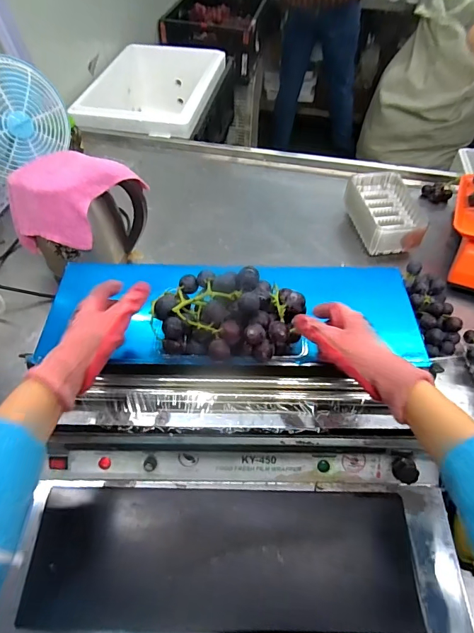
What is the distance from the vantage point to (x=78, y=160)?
62.7 centimetres

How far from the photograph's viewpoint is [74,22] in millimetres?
1173

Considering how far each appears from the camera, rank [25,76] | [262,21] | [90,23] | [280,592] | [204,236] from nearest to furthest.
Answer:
[280,592]
[25,76]
[204,236]
[90,23]
[262,21]

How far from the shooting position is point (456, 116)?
7.091 ft

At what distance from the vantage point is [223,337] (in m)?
0.448

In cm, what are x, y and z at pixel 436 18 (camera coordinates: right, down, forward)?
(100.8, -150.6, 205.0)

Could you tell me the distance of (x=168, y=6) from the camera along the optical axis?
71.76 inches

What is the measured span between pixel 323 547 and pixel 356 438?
0.379 ft

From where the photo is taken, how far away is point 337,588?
1.312 ft

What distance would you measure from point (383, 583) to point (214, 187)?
2.852 ft

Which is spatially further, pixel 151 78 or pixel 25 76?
pixel 151 78

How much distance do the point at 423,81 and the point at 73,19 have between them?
173.8 cm

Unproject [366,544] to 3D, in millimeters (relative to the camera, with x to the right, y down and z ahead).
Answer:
(134, 236, 420)

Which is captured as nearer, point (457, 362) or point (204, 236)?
point (457, 362)

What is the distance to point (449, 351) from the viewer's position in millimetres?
672

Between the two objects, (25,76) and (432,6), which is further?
(432,6)

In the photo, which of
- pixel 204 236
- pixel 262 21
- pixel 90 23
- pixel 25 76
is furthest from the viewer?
pixel 262 21

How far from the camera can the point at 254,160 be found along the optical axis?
1.081 m

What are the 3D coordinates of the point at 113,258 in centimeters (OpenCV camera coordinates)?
(-22.8, -10.8, 74.8)

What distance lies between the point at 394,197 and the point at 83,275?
27.23 inches

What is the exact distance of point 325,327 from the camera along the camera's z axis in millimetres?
400

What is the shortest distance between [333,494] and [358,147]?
2.459 meters

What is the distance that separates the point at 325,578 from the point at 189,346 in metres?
0.276
